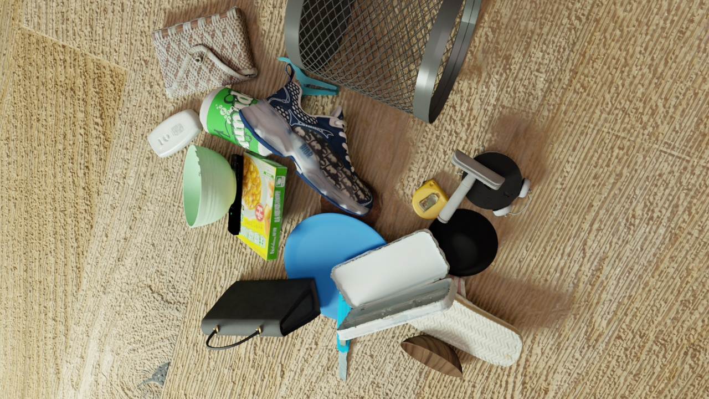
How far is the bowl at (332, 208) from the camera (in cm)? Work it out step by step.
Opposite edges: (319, 204), (381, 204)
True size across the view ≈ 11.1 cm
Apparent size = 381 - 319 = 62 px
Focal length ≈ 510 px
Distance from the camera = focal length · true size / apparent size = 510 · 11.1 / 62 = 91.3 cm
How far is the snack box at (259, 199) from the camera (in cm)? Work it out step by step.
Opposite edges: (266, 158), (260, 256)
True size across the view ≈ 17.6 cm
Apparent size = √((266 - 260)² + (256 - 158)²) = 98 px
Distance from the camera = focal length · true size / apparent size = 510 · 17.6 / 98 = 91.6 cm
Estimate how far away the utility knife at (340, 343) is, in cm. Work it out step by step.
Opposite edges: (343, 298), (341, 378)
True size across the view ≈ 15.4 cm
Apparent size = √((343 - 341)² + (378 - 298)²) = 80 px
Distance from the camera = focal length · true size / apparent size = 510 · 15.4 / 80 = 98.2 cm
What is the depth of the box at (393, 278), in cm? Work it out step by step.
Opposite edges: (337, 327), (456, 290)
True size across the view ≈ 20.5 cm
Apparent size = √((456 - 337)² + (327 - 290)²) = 125 px
Distance from the camera = focal length · true size / apparent size = 510 · 20.5 / 125 = 83.6 cm
